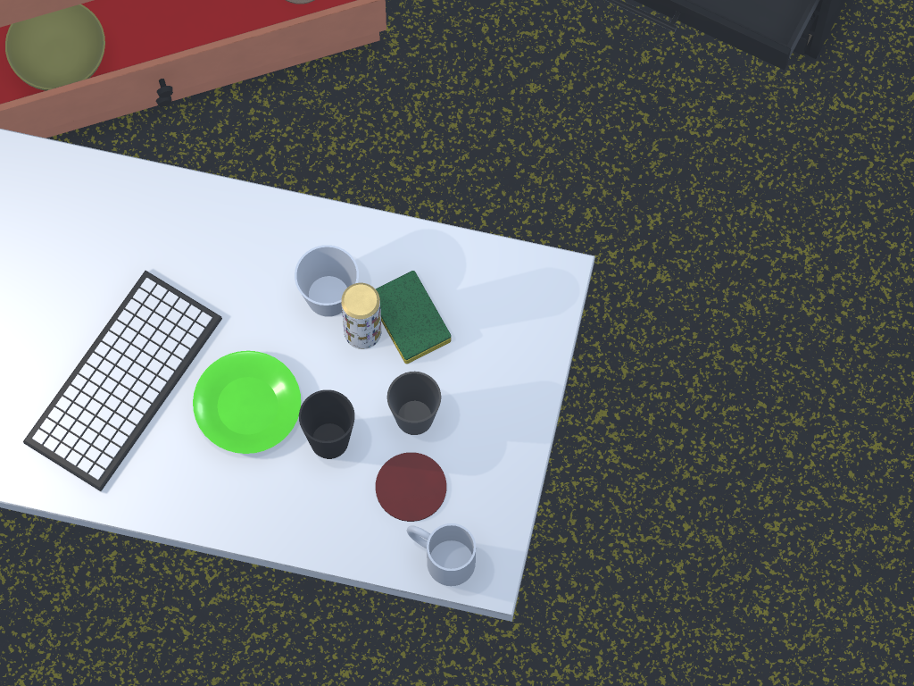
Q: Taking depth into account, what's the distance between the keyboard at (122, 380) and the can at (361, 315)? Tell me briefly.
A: That's roughly 0.36 m.
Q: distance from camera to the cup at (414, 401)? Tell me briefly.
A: Estimated at 4.56 m.
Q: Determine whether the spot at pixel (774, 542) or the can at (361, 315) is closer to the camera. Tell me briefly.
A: That would be the can at (361, 315).
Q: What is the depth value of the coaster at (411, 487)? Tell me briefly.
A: It's roughly 4.52 m from the lens.
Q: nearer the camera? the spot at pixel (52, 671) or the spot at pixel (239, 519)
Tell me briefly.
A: Going with the spot at pixel (239, 519).
